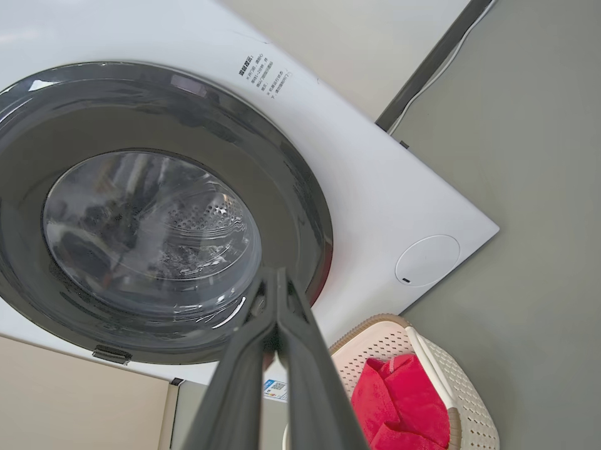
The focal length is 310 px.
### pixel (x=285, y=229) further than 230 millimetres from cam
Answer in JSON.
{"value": true}

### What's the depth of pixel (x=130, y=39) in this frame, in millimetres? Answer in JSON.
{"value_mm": 263}

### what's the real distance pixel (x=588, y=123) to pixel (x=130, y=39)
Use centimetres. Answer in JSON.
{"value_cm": 60.2}

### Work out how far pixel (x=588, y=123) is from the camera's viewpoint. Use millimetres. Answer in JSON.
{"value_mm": 460}

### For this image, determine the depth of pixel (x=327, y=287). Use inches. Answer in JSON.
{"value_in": 18.1}

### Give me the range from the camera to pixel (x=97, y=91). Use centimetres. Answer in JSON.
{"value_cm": 26.5}

